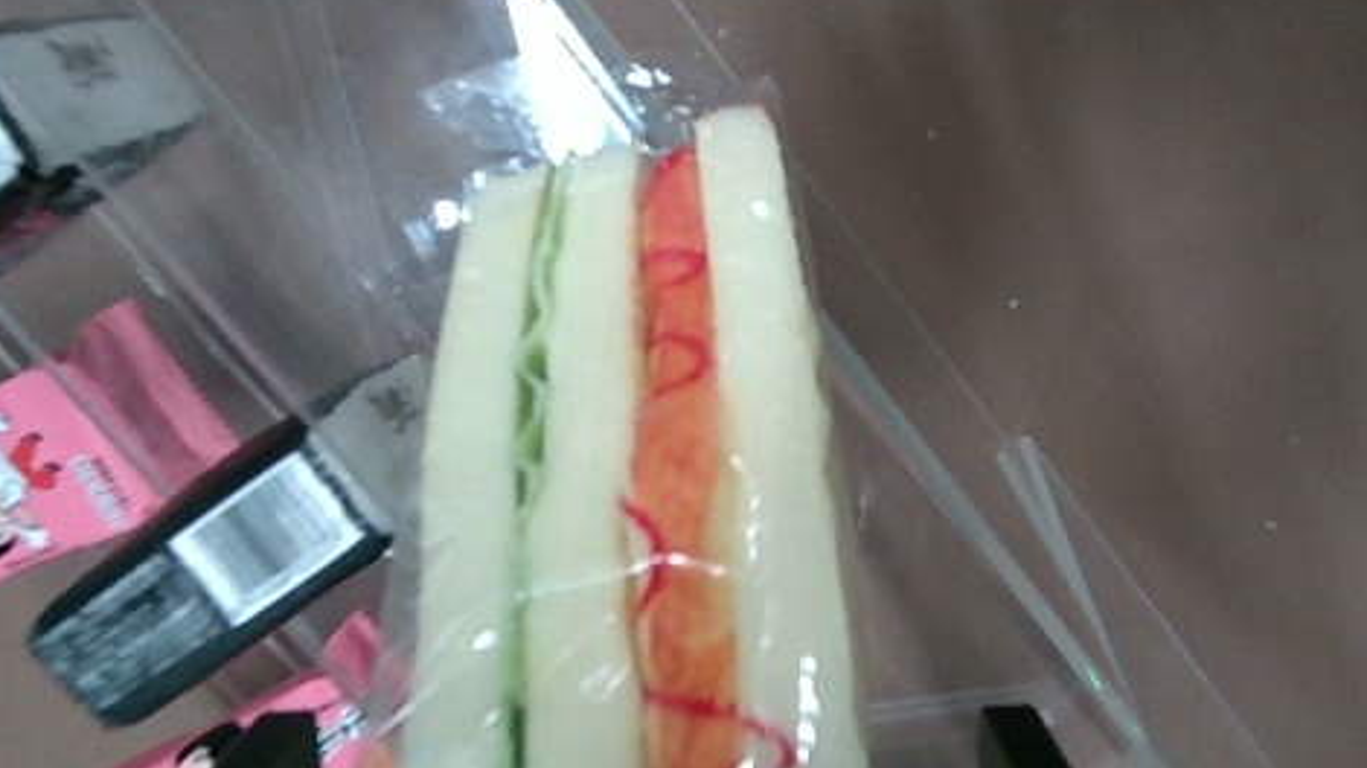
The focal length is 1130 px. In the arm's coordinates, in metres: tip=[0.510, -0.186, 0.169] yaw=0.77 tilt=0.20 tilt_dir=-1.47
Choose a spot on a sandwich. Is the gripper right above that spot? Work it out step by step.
Sandwich: at (635, 626)
Spot straight below the gripper: (660, 718)
Offset right in the image ≈ 0.003 m
Offset up in the image ≈ 0.029 m
Image right, in the arm's axes = (cos(yaw), sin(yaw)) = (cos(0.77), sin(0.77)) = (0.718, 0.696)
Image up, in the arm's axes = (-sin(yaw), cos(yaw)) = (-0.696, 0.718)
Move = offset right · image right + offset up · image up = 0.003 · (0.718, 0.696) + 0.029 · (-0.696, 0.718) = (-0.018, 0.023) m
Goal = tip + move = (0.510, -0.186) + (-0.018, 0.023) = (0.492, -0.163) m
Distance to move = √((-0.018)² + 0.023²) = 0.029 m
Lined up (within 0.02 m)? 0.029 ≥ 0.02, so no
